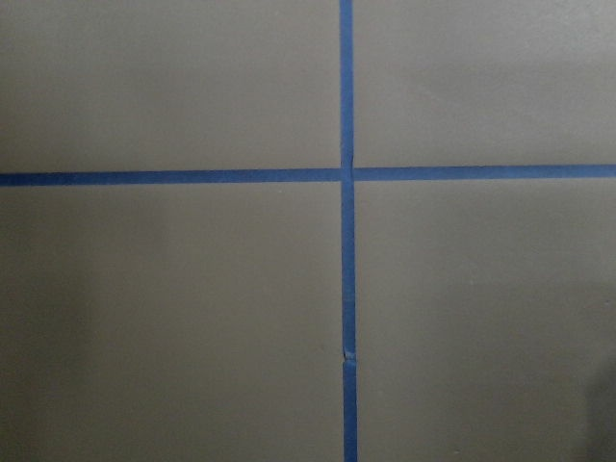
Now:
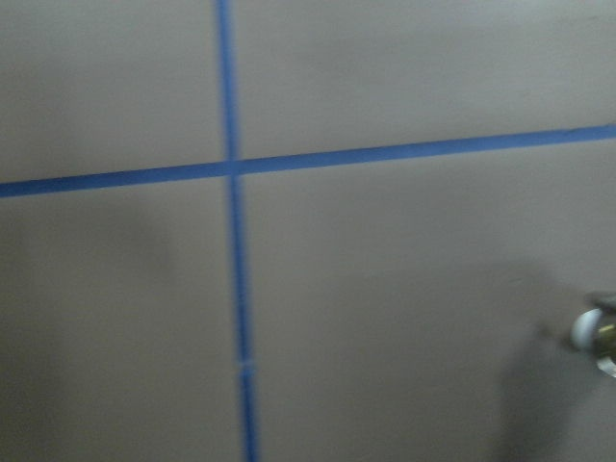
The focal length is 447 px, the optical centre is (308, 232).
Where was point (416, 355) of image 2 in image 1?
[509, 363]
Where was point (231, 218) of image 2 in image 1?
[342, 220]
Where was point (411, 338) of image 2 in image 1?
[505, 346]
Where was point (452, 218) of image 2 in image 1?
[552, 235]
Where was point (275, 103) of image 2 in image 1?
[390, 117]
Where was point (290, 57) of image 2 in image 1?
[407, 75]
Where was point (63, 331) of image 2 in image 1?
[182, 313]
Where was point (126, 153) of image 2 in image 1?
[251, 155]
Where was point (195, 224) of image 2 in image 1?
[309, 224]
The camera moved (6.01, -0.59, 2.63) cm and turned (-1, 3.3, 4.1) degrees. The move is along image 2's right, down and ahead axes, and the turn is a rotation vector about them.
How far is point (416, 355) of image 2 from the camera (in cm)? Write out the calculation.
Match in image 1: (509, 363)
Lens distortion: small
With the camera's turn undone = (509, 363) rotated by (1, -3.3, -4.1) degrees = (486, 338)
Disparity in x = 486 - 416 = 70 px
Pixels from centre = 486 - 308 = 178 px
Depth = (focal length * move right - pixels from centre * move ahead) / disparity = (447 * 6.01 - 178 * 2.63) / 70 = (2686.47 - 468.14) / 70 = 2218.33 / 70 = 31.7 cm
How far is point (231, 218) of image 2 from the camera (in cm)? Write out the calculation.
Match in image 1: (342, 220)
Lens distortion: small
With the camera's turn undone = (342, 220) rotated by (1, -3.3, -4.1) degrees = (315, 211)
Disparity in x = 315 - 231 = 84 px
Pixels from centre = 315 - 308 = 7 px
Depth = (focal length * move right - pixels from centre * move ahead) / disparity = (447 * 6.01 - 7 * 2.63) / 84 = (2686.47 - 18.41) / 84 = 2668.06 / 84 = 31.8 cm
